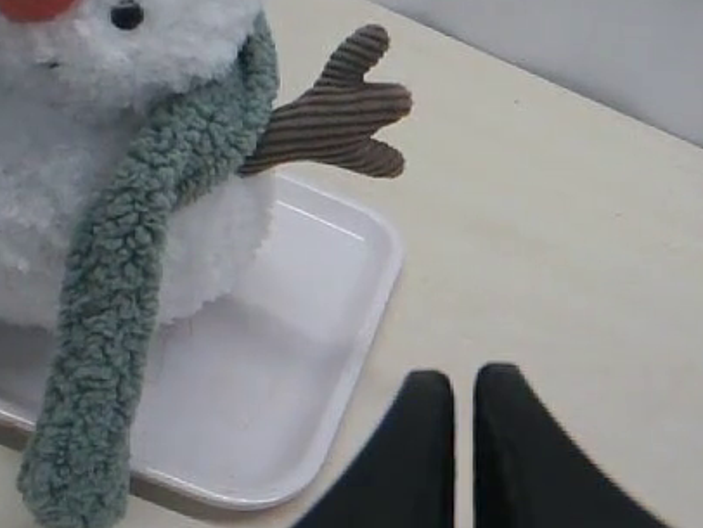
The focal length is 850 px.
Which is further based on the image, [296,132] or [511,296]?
[511,296]

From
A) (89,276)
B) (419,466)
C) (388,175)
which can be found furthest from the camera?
(388,175)

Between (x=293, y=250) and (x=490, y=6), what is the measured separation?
13.76 inches

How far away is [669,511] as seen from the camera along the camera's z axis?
0.37 metres

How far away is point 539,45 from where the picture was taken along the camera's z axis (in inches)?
26.66

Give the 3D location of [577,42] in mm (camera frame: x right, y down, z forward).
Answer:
(180, -178, 665)

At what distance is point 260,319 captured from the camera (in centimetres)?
37.9

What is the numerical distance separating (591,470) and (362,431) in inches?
10.54

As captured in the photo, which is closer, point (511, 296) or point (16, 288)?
point (16, 288)

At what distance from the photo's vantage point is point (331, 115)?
11.74 inches

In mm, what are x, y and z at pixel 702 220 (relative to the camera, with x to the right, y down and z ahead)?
(245, -30, 580)

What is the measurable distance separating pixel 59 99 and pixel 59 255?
5.0 cm

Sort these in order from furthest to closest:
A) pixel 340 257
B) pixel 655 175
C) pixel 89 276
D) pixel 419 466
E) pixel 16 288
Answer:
pixel 655 175, pixel 340 257, pixel 16 288, pixel 89 276, pixel 419 466

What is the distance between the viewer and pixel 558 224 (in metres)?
0.52

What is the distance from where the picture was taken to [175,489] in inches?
12.03

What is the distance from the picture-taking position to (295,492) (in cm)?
31.3

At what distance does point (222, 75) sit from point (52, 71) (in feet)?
0.16

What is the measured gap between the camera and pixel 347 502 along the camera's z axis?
0.08 meters

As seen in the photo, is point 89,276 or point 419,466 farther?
point 89,276

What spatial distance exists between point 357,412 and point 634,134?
0.41m

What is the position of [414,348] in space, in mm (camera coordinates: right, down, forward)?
(29, 39, 395)

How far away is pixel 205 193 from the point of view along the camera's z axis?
0.28 m
